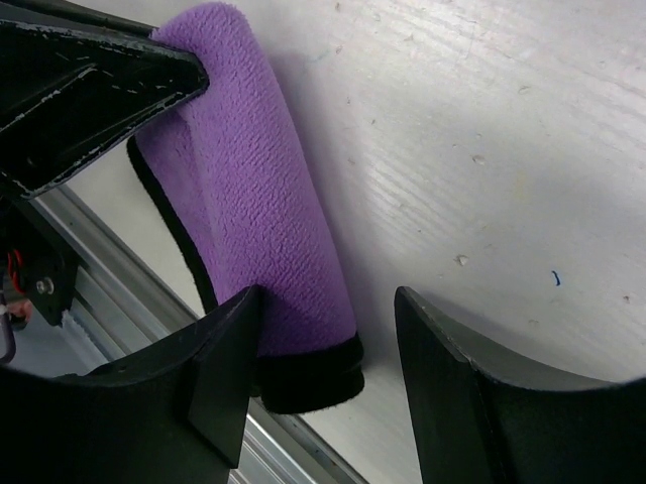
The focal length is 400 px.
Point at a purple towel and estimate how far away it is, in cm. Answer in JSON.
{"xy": [218, 161], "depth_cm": 14.9}
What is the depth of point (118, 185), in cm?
25.3
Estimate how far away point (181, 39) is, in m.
0.140
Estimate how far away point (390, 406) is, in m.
0.172
